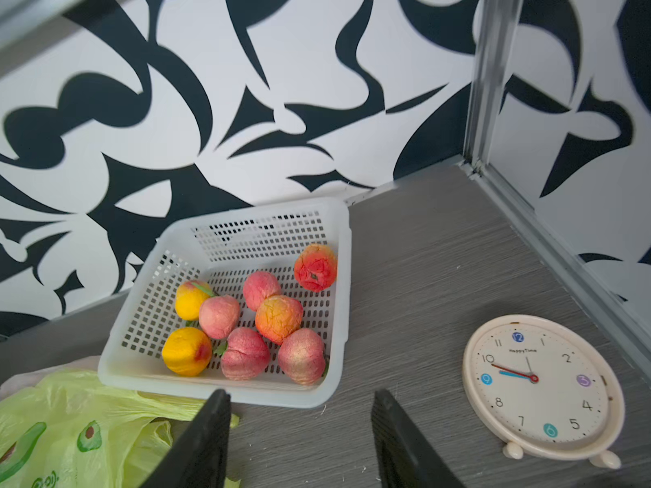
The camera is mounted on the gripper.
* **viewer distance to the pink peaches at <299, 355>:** 0.329 metres
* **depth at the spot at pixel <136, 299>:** 0.400 metres
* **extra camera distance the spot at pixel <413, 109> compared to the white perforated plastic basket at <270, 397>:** 0.188 metres
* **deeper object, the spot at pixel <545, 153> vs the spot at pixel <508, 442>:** the spot at pixel <545, 153>
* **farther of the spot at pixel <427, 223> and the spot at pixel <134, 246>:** the spot at pixel <134, 246>
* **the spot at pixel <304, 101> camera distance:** 0.412 metres
